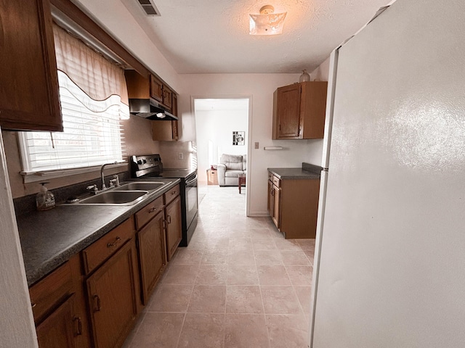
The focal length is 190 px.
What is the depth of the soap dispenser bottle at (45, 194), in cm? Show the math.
Endpoints: (44, 182), (44, 210)
Physical size ~ 17.4 cm
Apparent size = 210 - 182 = 28 px
Distance from the camera = focal length * physical size / apparent size = 190 * 17.4 / 28 = 118.1 cm
